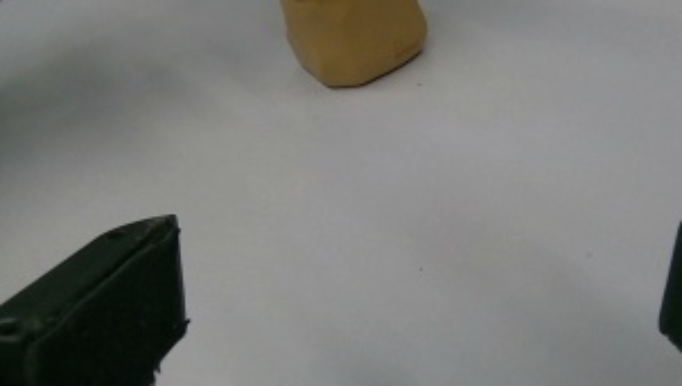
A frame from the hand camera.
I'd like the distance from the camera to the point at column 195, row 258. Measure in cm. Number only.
22.5
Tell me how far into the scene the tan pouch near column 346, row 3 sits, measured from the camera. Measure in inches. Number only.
10.1
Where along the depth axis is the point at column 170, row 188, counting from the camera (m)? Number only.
0.263
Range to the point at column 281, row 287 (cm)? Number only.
20.3
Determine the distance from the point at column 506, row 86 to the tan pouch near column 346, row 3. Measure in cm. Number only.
9.8
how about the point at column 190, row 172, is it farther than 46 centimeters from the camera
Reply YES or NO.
NO
